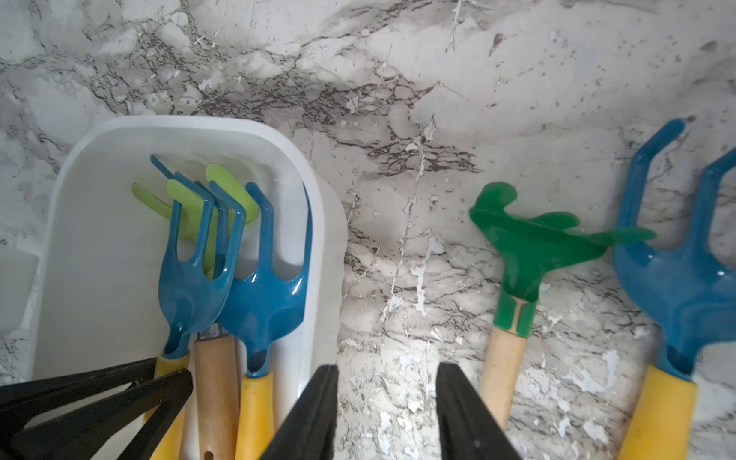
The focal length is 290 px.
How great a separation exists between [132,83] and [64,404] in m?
0.21

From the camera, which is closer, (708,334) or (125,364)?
(708,334)

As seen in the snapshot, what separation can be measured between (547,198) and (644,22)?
0.10m

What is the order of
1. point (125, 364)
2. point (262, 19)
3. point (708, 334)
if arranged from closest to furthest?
point (708, 334) < point (125, 364) < point (262, 19)

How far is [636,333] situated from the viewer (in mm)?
148

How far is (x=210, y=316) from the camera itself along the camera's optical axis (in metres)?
0.16

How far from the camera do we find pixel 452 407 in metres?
0.08

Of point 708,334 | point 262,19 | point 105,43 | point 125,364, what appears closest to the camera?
point 708,334

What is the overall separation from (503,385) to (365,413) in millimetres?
84

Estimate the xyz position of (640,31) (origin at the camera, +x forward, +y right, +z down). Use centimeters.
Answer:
(14.6, 14.7, -9.9)

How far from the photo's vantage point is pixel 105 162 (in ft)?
0.49

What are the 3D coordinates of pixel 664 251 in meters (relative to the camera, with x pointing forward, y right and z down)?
(0.142, 0.151, 0.010)

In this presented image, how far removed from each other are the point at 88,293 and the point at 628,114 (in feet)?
0.96

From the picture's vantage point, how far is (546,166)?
0.16 m

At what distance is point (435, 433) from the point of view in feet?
0.56

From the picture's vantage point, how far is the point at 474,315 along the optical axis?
0.17 meters

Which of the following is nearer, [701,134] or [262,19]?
[701,134]

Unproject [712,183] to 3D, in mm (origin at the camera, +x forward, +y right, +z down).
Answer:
(137, 173, -22)

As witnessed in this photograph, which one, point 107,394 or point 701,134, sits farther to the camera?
point 107,394

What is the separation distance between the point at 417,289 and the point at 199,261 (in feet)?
0.42

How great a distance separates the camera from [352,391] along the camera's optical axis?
0.18 m

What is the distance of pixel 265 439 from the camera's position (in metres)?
0.16

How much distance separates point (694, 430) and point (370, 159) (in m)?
0.21
